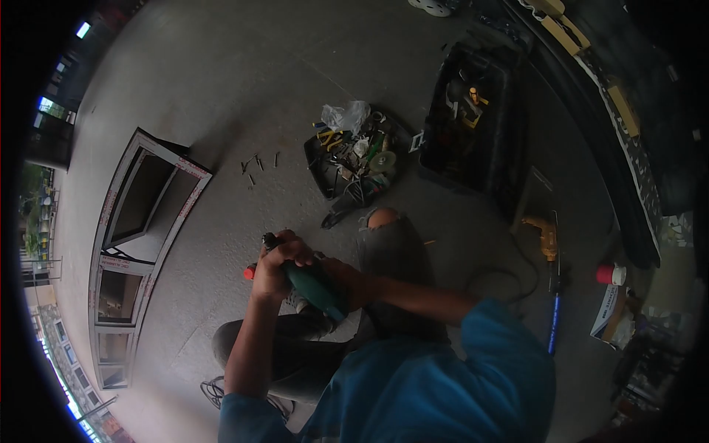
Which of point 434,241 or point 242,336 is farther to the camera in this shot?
point 434,241

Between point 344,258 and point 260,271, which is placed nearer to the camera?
point 260,271

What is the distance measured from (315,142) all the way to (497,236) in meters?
0.794

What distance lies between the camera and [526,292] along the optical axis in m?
0.814

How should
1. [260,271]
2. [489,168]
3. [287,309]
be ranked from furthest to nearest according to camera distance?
[287,309] → [489,168] → [260,271]

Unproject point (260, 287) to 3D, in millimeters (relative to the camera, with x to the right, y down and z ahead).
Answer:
(-155, 90, 298)

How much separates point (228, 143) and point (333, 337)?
91.0 cm

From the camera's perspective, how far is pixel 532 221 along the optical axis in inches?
30.74

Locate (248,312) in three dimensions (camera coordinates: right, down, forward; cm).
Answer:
(-18.5, 13.5, 30.2)

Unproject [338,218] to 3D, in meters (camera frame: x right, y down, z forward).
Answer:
(-0.091, -0.024, 0.732)

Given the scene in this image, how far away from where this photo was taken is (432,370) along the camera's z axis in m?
0.255

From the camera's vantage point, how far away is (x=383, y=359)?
1.137 feet

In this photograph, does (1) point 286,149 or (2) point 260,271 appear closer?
(2) point 260,271

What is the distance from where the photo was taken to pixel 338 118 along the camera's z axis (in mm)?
637

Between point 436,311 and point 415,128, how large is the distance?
2.168ft

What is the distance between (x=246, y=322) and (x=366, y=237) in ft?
1.050

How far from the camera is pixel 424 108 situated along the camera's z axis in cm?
79.5

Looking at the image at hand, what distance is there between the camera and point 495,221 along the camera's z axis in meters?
0.793

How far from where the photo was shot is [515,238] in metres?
0.793

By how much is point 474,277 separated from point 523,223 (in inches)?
12.45

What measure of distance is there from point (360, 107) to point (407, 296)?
0.612 meters

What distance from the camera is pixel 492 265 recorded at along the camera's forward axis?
31.69 inches

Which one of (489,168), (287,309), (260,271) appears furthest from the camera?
(287,309)
